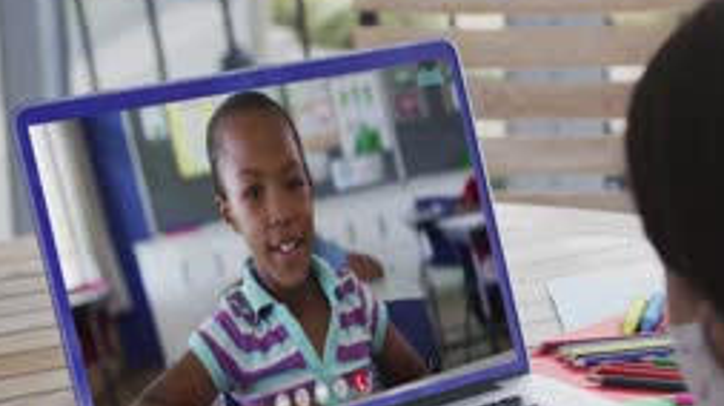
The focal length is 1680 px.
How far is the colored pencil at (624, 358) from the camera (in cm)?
146.7
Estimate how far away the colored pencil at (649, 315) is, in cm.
154.3
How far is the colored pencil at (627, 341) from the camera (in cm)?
150.9
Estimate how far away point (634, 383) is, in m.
1.412
